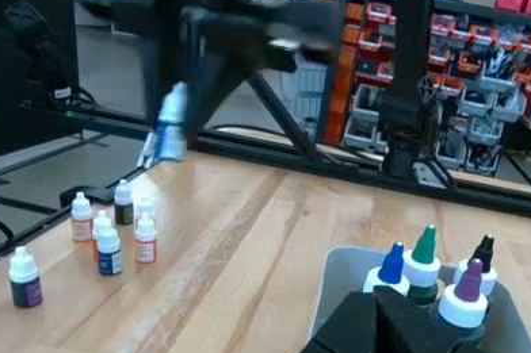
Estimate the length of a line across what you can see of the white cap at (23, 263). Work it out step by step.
Actual size: about 2.6 cm
Edge pixels: (23, 246), (23, 281)
Apparent size = 281 - 246 = 35 px
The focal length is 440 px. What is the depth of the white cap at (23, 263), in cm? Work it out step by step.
Distance = focal length * actual size / apparent size = 440 * 2.6 / 35 = 32.7 cm
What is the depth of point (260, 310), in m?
0.384
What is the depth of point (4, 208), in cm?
206.6
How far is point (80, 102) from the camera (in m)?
0.764
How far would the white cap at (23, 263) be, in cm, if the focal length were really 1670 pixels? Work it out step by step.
Distance = focal length * actual size / apparent size = 1670 * 2.6 / 35 = 124.1 cm
